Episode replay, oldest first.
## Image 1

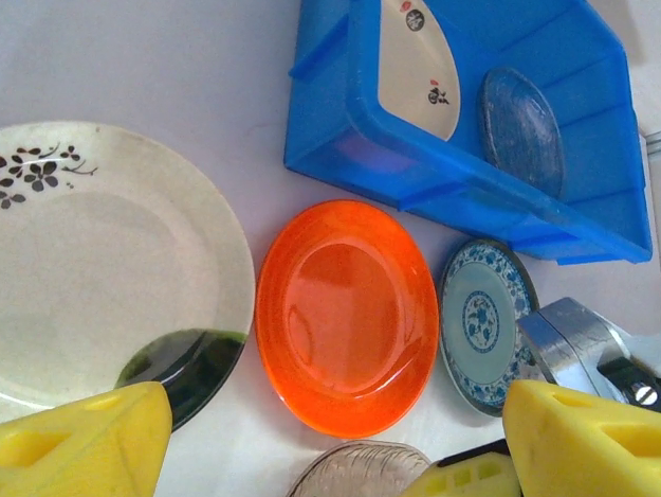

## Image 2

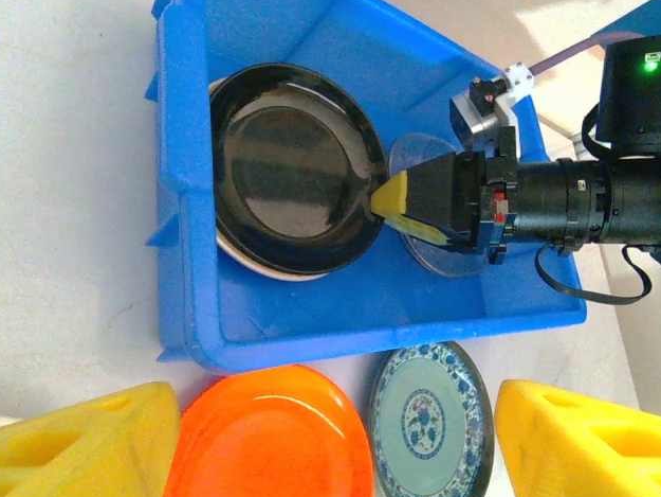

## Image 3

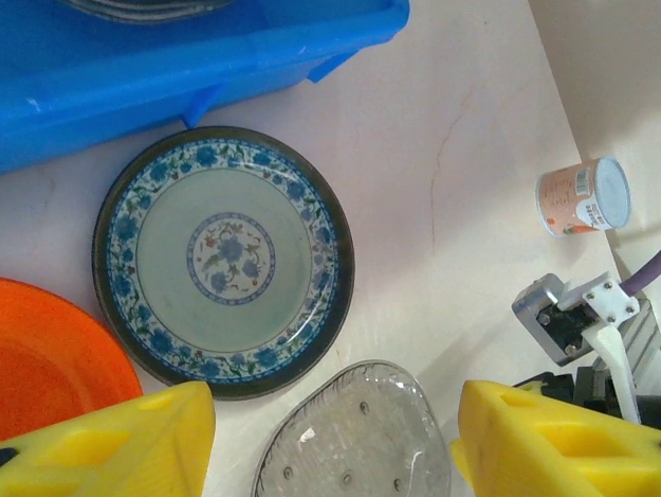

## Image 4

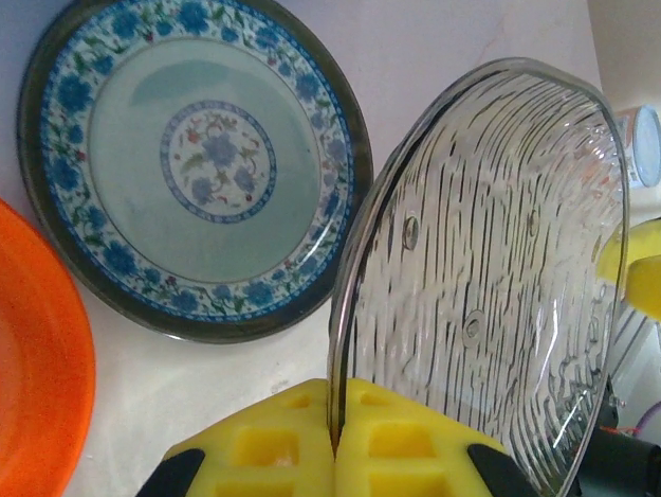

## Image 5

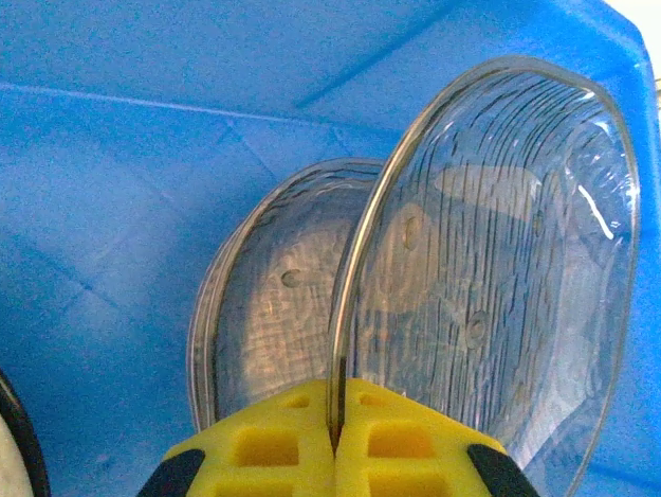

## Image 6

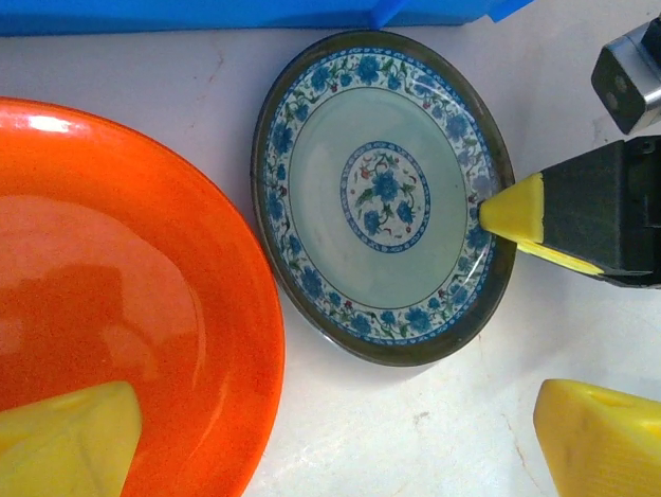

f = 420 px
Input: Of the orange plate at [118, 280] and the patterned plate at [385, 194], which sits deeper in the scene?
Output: the patterned plate
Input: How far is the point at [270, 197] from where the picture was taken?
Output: about 0.160 m
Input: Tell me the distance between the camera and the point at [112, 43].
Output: about 0.145 m
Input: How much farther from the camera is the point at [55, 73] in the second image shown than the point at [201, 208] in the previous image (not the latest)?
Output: 0.101 m
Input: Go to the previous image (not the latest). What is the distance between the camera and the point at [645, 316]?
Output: about 0.153 m
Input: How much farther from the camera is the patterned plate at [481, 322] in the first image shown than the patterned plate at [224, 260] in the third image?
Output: 0.126 m
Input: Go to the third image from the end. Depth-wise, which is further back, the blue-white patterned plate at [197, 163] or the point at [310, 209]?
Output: the point at [310, 209]
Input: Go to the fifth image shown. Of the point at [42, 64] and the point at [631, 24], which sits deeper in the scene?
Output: the point at [631, 24]
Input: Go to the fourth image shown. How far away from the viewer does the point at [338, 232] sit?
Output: about 0.214 m
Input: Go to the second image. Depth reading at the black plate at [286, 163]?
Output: about 0.294 m
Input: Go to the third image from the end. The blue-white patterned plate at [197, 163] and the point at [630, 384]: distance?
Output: about 0.579 m
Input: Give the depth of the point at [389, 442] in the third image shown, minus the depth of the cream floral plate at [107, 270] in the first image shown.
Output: 0.092 m
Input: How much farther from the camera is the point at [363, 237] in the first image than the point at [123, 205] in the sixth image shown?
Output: 0.154 m
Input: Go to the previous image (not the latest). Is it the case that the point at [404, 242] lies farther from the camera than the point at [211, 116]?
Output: no
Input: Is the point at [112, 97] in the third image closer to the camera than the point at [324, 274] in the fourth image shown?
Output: yes
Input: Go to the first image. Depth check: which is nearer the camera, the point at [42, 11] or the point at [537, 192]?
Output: the point at [42, 11]
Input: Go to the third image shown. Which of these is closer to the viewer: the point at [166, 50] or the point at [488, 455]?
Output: the point at [488, 455]
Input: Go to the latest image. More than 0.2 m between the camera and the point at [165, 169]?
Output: no
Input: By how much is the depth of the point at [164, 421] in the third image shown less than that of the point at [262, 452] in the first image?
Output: 0.159 m
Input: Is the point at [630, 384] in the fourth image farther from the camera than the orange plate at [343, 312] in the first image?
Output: yes
